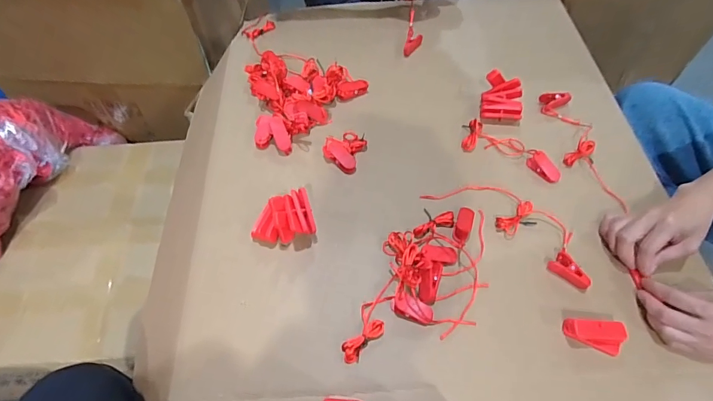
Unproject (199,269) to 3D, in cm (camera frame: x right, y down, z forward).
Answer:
(-19.6, 8.6, 49.9)

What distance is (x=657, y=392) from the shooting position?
0.43 metres

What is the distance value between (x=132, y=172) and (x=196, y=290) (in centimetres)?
44.2

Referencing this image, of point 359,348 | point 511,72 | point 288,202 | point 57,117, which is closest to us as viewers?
point 359,348

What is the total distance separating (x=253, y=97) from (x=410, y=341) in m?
0.45

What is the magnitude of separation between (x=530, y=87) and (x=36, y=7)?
3.024ft

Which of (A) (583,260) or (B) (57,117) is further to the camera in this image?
(B) (57,117)

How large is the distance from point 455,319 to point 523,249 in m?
0.13

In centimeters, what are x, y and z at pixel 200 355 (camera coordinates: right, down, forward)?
(-17.3, 17.1, 44.2)

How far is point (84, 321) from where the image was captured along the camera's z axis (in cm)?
65.9

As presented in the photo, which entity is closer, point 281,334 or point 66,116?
point 281,334

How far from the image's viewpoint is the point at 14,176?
2.233 feet

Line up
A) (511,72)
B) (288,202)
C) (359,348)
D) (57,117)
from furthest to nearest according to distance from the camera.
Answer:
(57,117)
(511,72)
(288,202)
(359,348)

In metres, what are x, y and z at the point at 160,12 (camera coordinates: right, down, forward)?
(-0.378, -0.361, 0.770)

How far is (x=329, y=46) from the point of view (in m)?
0.73

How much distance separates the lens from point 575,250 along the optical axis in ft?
1.66

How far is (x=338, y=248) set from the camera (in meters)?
0.51

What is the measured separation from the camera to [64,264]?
0.70 m

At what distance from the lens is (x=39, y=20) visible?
78.8 cm

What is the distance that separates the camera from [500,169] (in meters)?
0.57

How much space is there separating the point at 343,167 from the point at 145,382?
1.187 feet

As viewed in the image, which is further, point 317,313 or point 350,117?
point 350,117

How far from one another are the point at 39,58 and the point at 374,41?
0.73 meters
